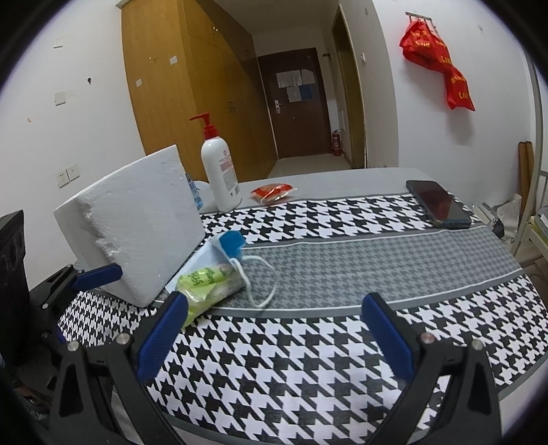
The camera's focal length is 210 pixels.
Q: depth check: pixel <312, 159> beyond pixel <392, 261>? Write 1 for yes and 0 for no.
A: 1
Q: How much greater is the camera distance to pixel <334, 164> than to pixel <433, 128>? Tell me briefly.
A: 2.08 metres farther.
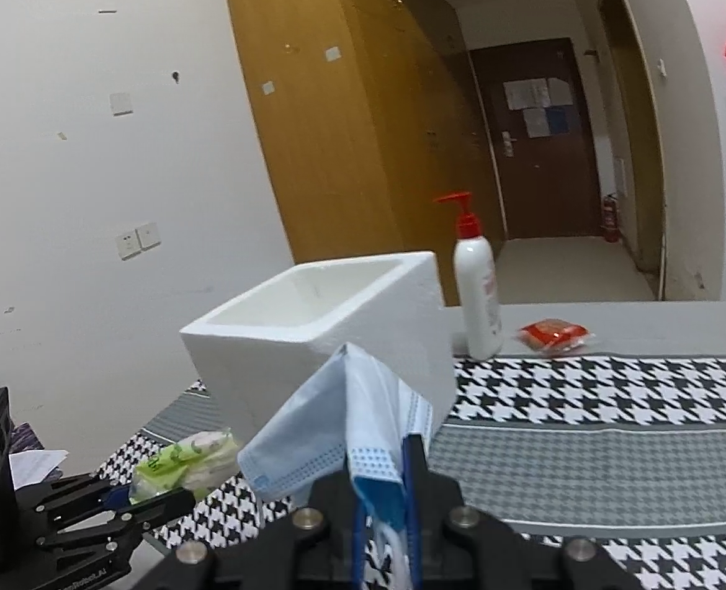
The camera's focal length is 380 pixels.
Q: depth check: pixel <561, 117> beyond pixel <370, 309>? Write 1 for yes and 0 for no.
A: 1
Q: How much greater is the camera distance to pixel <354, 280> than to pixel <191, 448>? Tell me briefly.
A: 0.17 metres farther.
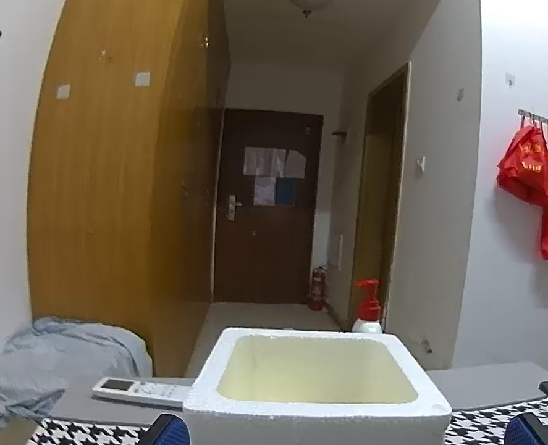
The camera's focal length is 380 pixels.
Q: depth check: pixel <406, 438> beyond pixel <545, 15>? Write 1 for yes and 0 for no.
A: 0
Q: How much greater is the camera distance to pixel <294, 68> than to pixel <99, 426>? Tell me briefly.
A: 3.53 metres farther.
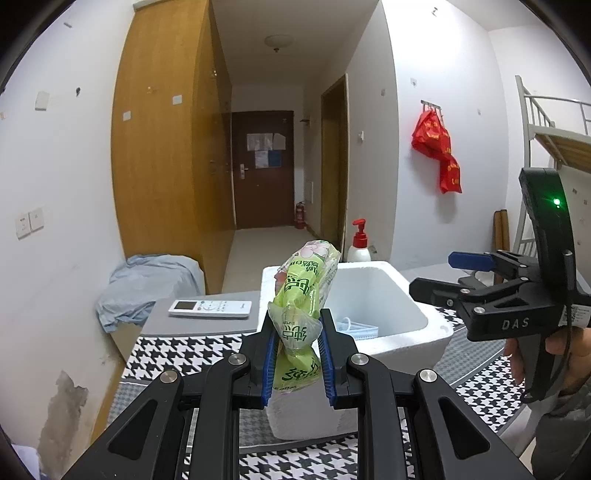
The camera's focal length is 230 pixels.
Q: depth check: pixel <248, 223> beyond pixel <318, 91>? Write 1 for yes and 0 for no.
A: 1
